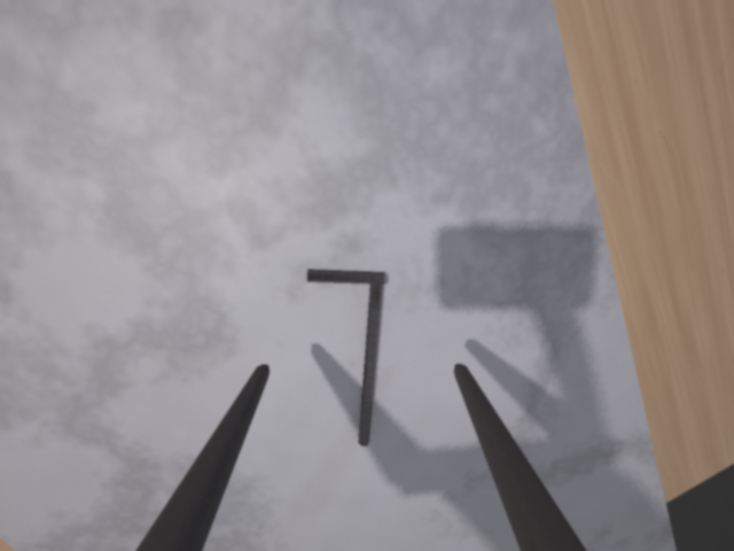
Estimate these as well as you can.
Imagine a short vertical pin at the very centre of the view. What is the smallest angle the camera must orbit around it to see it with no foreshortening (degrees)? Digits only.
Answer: 74
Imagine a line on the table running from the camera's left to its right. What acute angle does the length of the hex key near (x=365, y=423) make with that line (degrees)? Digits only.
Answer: 86
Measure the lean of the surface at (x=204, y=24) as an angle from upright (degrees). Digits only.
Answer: 90
